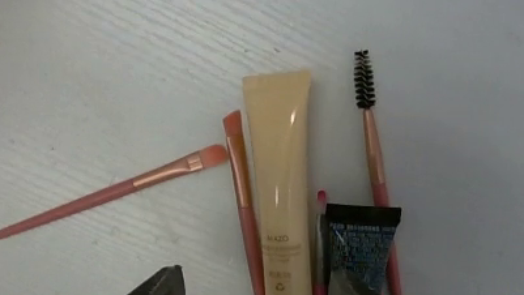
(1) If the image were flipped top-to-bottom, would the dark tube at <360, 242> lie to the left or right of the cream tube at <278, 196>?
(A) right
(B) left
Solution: (A) right
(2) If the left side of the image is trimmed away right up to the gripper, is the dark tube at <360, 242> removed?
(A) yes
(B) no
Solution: (B) no
